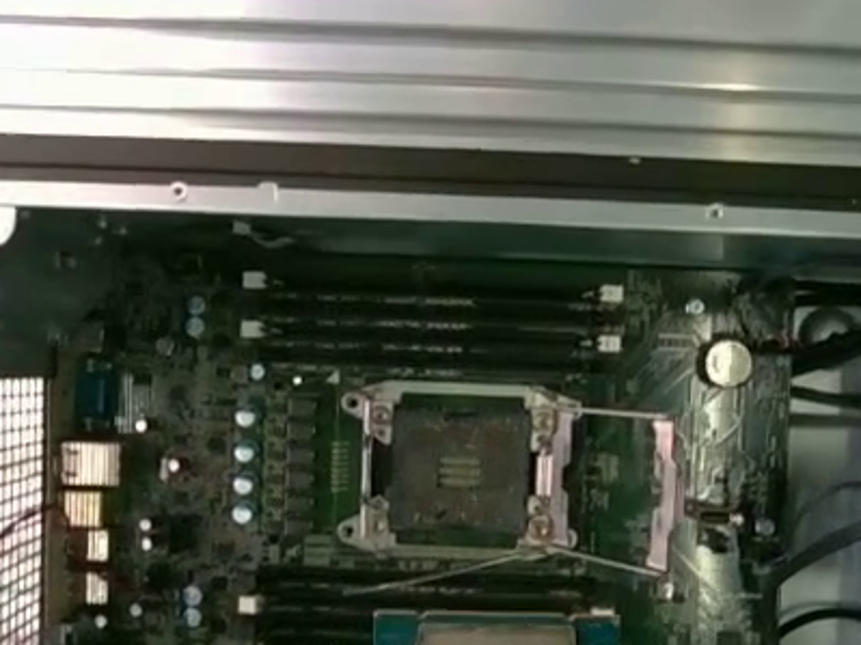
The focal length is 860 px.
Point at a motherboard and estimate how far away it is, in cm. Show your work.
Pixel: (320, 441)
Endpoints: (70, 521), (778, 538)
Apparent span = sqrt((778 - 70)^2 + (538 - 521)^2) = 708 px
True span: about 29.8 cm
Distance from the camera = focal length * true span / apparent span = 860 * 29.8 / 708 = 36.2 cm
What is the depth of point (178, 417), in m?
0.368
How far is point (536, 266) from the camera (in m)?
0.366
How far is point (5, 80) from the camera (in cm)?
38.3
